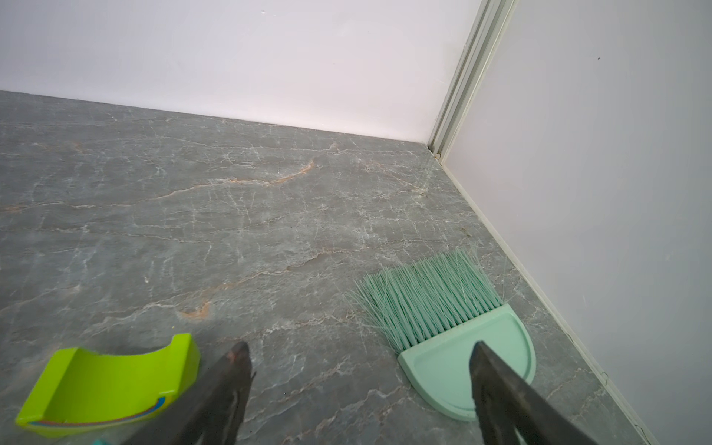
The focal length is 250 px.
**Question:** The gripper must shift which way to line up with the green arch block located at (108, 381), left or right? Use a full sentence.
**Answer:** The lateral correction needed for the green arch block located at (108, 381) is to the left.

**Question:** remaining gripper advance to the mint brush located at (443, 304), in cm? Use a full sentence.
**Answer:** Depth-wise, along the approach, the mint brush located at (443, 304) lies in front of the fingers by 9.7 cm.

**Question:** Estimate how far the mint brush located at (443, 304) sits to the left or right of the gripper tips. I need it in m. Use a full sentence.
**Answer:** Compared with the fingertips, the mint brush located at (443, 304) sits off to the side by 0.072 m right.

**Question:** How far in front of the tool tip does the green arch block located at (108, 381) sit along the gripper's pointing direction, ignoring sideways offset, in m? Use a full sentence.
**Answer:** The approach-axis offset between the TCP and the green arch block located at (108, 381) is 0.015 m.

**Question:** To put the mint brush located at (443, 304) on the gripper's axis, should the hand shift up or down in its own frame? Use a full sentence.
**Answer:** In gripper coordinates, pointing straight at the mint brush located at (443, 304) requires the gripper to move down.

